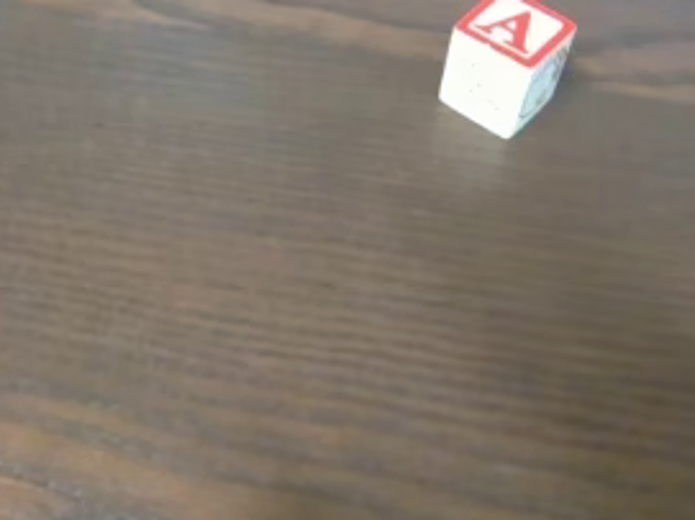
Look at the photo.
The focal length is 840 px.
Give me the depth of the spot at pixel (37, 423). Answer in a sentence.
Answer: Measured from the camera, the spot at pixel (37, 423) is 21.2 centimetres away.
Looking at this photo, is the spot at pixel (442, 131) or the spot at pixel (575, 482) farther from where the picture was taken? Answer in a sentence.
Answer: Between the spot at pixel (442, 131) and the spot at pixel (575, 482), the more distant from the lens is the spot at pixel (442, 131).
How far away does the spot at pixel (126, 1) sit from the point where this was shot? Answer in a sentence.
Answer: Seen from the camera, the spot at pixel (126, 1) lies at a depth of 31.4 centimetres.
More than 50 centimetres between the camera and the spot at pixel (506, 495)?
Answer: nope
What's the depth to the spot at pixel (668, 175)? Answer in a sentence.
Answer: The distance from the camera to the spot at pixel (668, 175) is 28.1 centimetres.
